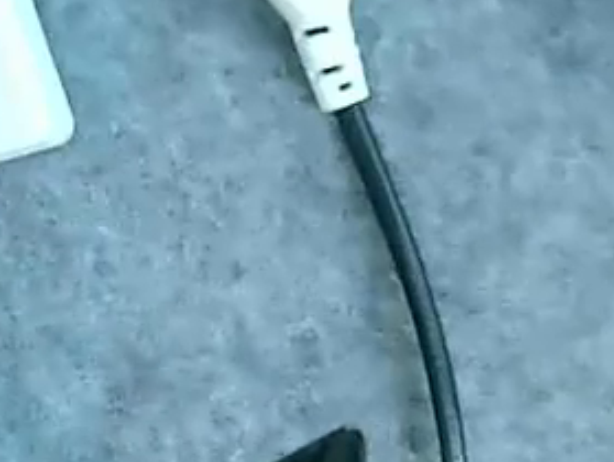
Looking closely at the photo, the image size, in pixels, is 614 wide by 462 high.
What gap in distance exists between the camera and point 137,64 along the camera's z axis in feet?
0.595

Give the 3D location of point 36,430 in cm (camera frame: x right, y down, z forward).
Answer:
(-4.9, 3.7, 19.1)

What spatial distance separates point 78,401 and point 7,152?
0.052m

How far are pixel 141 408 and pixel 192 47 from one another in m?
0.067

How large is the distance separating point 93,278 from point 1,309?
0.66 inches

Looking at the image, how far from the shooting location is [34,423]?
7.50 inches

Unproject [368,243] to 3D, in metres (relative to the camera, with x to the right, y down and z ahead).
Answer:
(0.012, 0.002, 0.188)

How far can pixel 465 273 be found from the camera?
0.190 meters

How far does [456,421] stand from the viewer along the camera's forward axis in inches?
7.53

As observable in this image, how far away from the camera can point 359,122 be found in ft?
0.596

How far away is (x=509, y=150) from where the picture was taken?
18.6cm

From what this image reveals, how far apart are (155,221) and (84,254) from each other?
0.014m

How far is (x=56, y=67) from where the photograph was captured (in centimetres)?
18.1

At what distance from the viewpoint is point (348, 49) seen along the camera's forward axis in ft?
0.586

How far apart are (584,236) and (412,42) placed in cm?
5.0

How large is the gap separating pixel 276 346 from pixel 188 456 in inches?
1.07

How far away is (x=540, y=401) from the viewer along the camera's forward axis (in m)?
0.195

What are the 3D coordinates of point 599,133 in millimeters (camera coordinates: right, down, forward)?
(56, -19, 187)
